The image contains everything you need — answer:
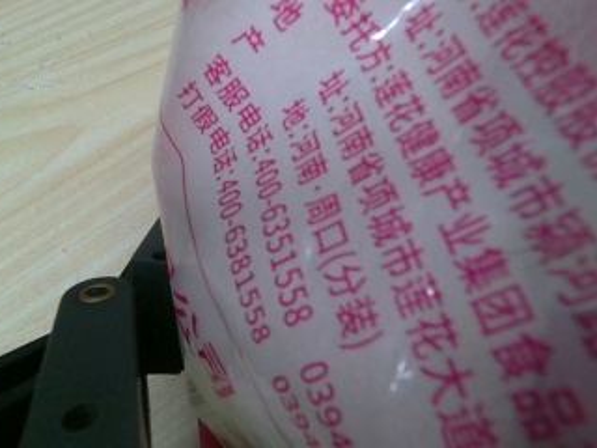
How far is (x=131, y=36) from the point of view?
0.154m

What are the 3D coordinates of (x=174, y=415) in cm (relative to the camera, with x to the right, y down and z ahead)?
(-2.9, 4.4, 9.2)

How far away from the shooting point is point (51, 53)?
0.486ft

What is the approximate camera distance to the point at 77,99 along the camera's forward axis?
137mm

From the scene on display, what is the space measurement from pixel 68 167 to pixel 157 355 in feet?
0.260

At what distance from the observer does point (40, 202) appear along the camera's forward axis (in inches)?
4.62

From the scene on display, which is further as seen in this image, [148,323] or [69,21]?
[69,21]

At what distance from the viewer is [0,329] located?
9.9 cm

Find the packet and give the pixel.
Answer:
[444, 213]

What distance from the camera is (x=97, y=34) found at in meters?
0.154

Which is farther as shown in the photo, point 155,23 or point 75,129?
point 155,23

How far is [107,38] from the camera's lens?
15.3cm

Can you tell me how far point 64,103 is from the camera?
5.36 inches

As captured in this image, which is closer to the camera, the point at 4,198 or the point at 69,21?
the point at 4,198

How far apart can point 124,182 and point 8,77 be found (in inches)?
2.72

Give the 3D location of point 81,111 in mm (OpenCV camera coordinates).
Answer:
(-75, -39, 135)

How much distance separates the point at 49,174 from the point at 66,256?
31mm

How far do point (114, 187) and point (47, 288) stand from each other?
0.034m
